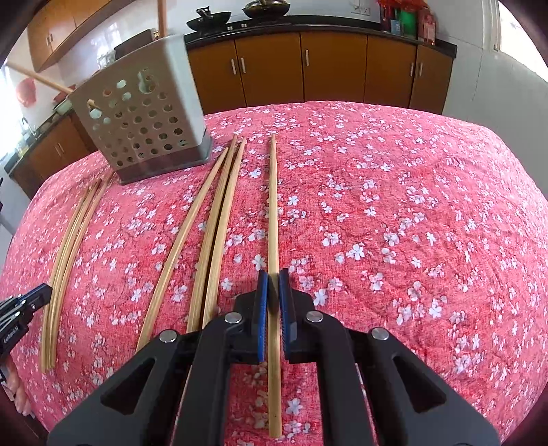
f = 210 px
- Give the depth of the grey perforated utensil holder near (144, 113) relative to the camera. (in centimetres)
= 15.4
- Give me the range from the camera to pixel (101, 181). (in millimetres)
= 233
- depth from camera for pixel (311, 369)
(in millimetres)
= 93
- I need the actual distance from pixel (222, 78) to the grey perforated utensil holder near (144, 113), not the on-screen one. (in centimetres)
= 120.1
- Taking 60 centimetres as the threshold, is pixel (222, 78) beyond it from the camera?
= Yes.
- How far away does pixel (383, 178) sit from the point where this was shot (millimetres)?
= 175
